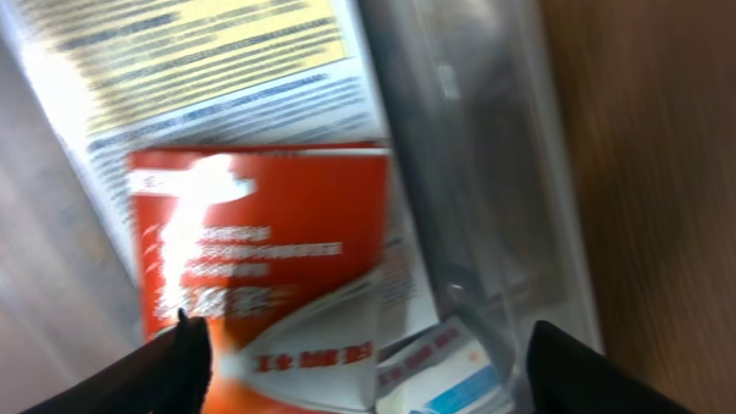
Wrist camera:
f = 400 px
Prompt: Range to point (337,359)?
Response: Approximately 117 mm

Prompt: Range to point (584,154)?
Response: Approximately 206 mm

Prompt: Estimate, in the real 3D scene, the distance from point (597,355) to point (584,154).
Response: Approximately 159 mm

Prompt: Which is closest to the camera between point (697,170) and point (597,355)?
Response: Point (597,355)

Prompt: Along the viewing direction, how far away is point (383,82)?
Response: Approximately 171 mm

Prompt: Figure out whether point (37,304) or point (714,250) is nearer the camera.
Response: Point (37,304)

